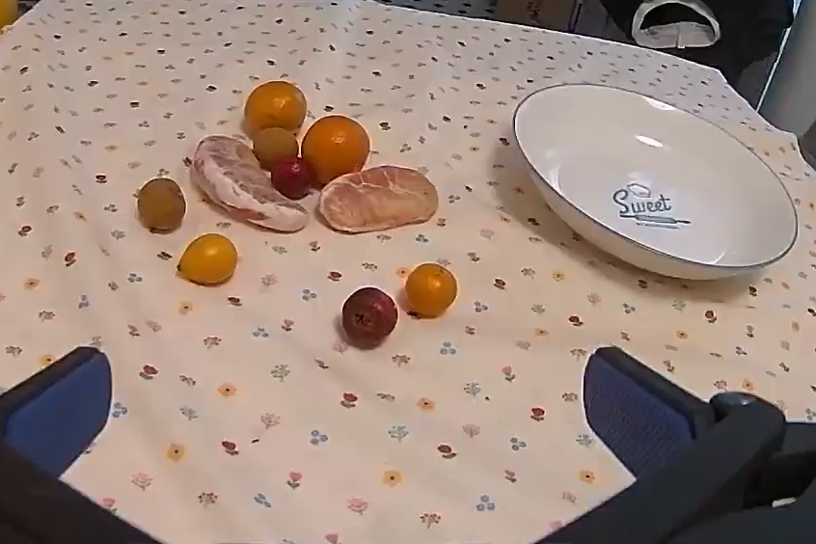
**Question:** Jaw opening for the small orange fruit seen at <334, 142>? Roughly is fine.
**Answer:** 4 centimetres.

